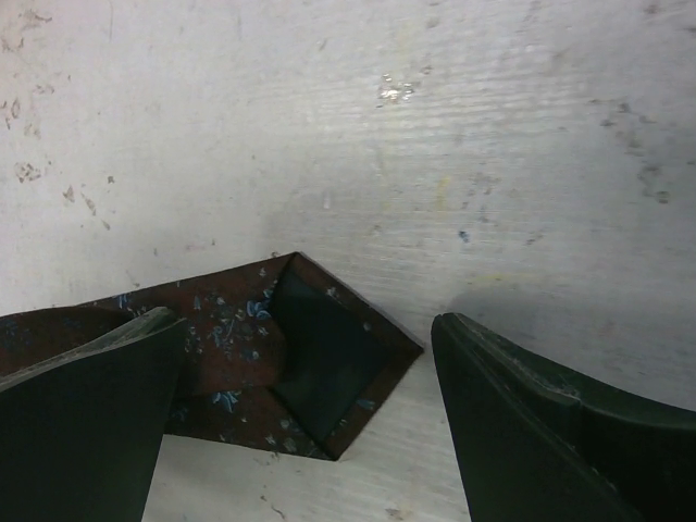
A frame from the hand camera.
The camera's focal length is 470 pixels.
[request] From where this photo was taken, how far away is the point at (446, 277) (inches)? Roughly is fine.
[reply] Approx. 6 in
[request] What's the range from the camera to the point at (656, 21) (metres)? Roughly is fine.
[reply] Approx. 0.12 m
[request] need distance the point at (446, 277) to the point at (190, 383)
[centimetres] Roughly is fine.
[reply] Approx. 11 cm
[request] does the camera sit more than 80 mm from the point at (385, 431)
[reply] Yes
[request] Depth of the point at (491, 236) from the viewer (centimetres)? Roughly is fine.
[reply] Approx. 15 cm
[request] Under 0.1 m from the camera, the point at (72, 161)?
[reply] No
